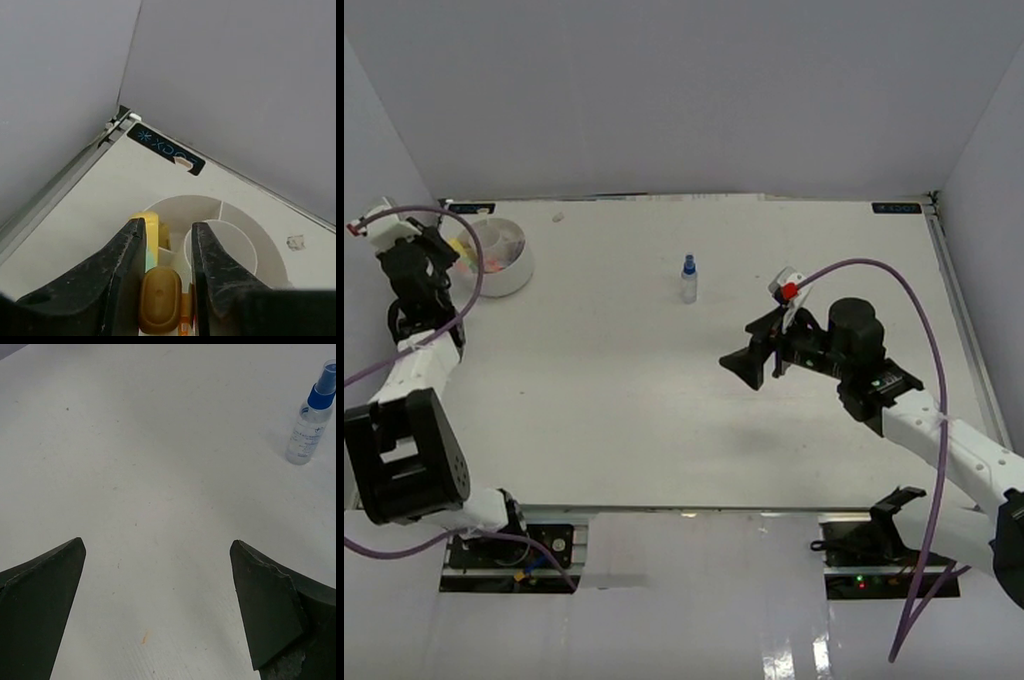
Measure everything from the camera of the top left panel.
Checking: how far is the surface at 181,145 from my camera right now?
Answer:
53.4 cm
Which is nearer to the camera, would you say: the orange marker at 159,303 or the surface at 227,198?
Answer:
the orange marker at 159,303
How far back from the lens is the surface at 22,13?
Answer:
28.0 cm
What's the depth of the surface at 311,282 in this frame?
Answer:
44.5 cm
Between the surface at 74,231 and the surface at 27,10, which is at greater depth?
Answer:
the surface at 74,231
